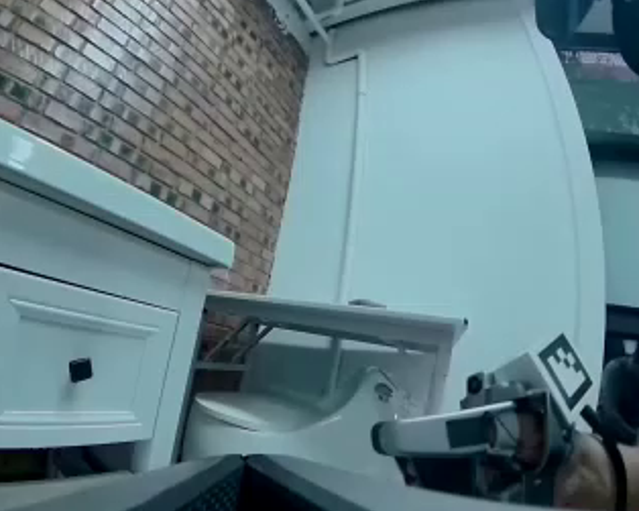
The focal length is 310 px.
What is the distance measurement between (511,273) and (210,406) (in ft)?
3.794

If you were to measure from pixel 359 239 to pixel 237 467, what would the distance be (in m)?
1.328

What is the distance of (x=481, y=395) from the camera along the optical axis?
26.0 centimetres

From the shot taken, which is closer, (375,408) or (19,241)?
(19,241)

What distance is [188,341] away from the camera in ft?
1.538

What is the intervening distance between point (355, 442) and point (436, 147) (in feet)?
4.186

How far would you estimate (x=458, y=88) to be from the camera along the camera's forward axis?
148.6cm

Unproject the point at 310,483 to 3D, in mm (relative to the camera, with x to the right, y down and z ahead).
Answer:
(1, 67, 78)

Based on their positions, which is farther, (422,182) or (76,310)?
(422,182)

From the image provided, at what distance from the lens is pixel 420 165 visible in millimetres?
1418

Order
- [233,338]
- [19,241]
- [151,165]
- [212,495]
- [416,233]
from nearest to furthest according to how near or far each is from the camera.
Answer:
[212,495] → [19,241] → [151,165] → [233,338] → [416,233]

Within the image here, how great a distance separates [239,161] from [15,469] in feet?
4.397

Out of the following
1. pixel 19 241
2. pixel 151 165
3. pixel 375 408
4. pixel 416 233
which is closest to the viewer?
pixel 19 241

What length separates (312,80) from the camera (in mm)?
1815

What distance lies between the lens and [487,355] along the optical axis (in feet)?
3.553

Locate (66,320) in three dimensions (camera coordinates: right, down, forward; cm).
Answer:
(-30.8, 7.6, 28.7)

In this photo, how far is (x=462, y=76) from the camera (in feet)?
4.923

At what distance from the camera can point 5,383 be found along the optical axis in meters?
0.210

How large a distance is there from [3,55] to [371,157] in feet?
4.766

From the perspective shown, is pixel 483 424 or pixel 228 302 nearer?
pixel 483 424

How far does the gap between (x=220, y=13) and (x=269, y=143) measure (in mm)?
650

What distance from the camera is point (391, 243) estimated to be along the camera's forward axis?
1342 mm

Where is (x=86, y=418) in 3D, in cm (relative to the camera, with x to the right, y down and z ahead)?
(-30.5, 22.1, 29.7)
